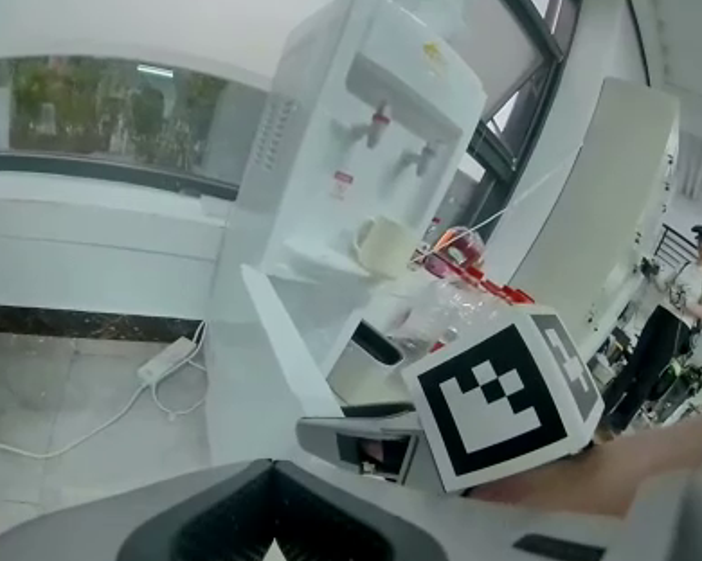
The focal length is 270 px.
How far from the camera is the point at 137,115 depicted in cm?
64.0

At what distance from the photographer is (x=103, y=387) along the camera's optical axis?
43.0 centimetres

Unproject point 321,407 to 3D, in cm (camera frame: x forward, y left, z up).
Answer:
(22.2, 2.2, -11.1)

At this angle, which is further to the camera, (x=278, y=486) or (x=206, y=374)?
(x=206, y=374)

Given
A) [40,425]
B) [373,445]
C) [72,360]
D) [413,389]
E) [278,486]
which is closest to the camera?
[278,486]

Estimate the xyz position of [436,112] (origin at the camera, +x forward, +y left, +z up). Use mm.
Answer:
(435, -149, 274)

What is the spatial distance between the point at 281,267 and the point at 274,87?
1.246 ft

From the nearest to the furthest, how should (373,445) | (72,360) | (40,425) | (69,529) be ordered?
(69,529) → (373,445) → (40,425) → (72,360)

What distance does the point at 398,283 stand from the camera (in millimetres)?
1062

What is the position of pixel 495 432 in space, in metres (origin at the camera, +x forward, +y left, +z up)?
(0.106, -0.066, -0.062)

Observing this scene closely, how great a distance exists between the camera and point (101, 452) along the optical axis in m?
0.315

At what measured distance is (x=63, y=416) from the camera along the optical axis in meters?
0.316

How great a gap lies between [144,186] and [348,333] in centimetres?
75.8

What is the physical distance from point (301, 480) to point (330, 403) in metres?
0.160

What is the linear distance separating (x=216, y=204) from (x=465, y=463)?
872mm

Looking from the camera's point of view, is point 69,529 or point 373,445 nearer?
point 69,529

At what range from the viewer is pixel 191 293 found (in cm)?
64.2

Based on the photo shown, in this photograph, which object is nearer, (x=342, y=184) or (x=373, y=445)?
(x=373, y=445)

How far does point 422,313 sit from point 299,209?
84.1cm

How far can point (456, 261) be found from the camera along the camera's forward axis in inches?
52.29

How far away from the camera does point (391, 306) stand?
1109 mm

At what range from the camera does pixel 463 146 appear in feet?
1.638

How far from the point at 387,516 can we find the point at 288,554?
5.5cm
